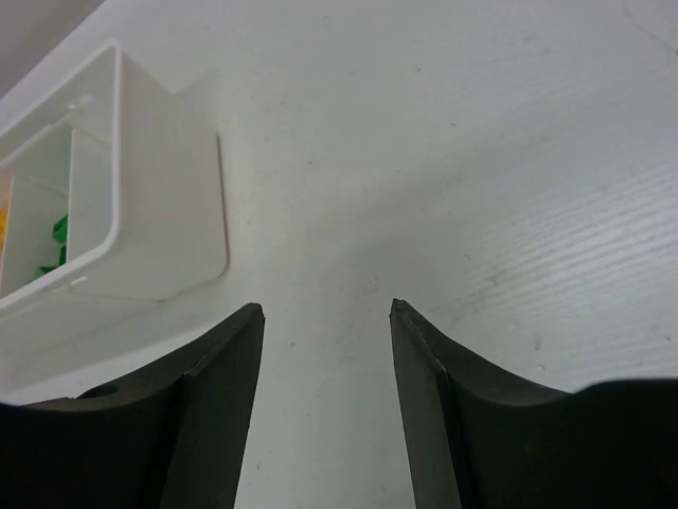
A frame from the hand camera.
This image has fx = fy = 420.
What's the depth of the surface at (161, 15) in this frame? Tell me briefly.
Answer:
0.411 m, roughly.
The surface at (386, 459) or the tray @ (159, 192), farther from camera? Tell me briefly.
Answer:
I think the tray @ (159, 192).
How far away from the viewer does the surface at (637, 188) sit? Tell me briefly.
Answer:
Close to 0.182 m.
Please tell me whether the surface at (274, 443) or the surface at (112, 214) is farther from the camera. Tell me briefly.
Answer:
The surface at (274, 443).
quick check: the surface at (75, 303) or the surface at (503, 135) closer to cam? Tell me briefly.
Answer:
The surface at (503, 135), by the look of it.
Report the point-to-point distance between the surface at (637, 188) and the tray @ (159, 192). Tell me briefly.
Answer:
I get 0.243 m.
